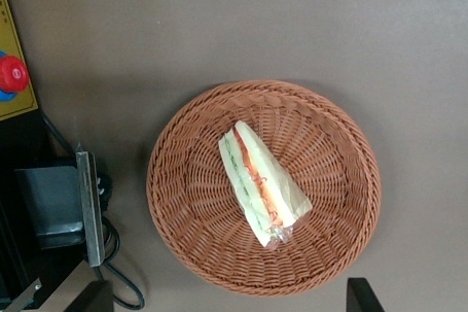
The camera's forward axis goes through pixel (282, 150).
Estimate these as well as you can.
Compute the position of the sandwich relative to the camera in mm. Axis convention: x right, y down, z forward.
(-22, 37, 450)
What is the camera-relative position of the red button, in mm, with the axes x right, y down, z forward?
(-305, -85, 446)
